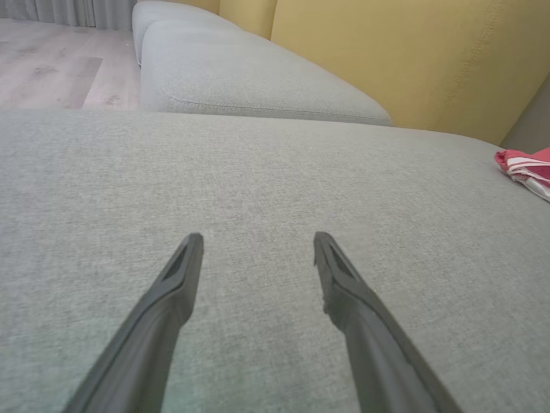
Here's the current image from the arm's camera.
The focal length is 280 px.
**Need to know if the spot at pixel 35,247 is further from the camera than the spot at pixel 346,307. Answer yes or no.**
Yes

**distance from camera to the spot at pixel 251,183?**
About 20.4 cm

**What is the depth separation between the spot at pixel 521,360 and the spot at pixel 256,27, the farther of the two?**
About 139.7 cm

